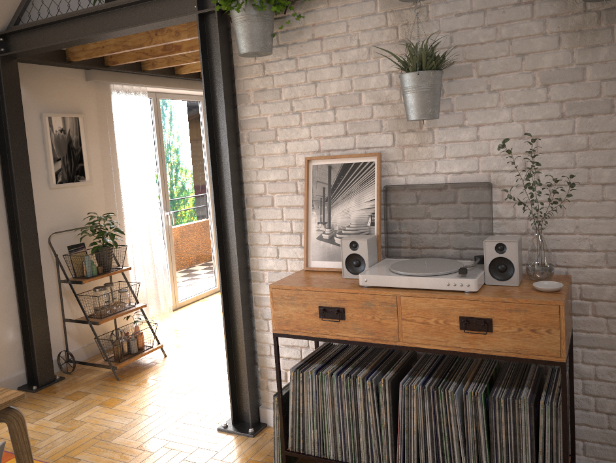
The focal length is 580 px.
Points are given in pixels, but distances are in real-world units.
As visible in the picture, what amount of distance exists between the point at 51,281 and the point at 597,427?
12.4ft

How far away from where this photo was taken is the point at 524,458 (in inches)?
90.8

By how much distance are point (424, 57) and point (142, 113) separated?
11.5ft

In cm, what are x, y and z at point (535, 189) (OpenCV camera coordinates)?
(92, -17, 233)

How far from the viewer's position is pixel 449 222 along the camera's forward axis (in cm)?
272

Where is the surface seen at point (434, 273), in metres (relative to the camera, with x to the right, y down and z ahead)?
(0.52, 0.17, 2.42)

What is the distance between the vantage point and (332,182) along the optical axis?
2925mm

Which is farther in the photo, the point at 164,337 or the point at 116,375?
the point at 164,337

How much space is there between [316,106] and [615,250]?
153 centimetres

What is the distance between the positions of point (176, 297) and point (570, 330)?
4.44 m

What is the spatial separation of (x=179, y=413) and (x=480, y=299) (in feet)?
7.21

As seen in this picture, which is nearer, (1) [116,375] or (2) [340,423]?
(2) [340,423]

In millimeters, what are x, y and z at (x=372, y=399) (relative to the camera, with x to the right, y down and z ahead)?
(281, 738, 2577)

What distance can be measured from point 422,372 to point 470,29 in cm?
154

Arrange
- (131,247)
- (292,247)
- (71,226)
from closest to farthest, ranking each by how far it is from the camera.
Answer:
1. (292,247)
2. (71,226)
3. (131,247)

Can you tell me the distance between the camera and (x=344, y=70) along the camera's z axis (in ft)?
9.37

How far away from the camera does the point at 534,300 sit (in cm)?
218

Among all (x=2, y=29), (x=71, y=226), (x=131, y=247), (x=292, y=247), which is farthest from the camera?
(x=131, y=247)

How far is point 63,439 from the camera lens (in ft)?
11.2

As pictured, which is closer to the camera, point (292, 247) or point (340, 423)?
point (340, 423)

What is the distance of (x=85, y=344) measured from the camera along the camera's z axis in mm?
4778

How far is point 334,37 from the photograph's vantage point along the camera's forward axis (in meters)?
2.85

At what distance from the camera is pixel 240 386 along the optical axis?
3.43 m
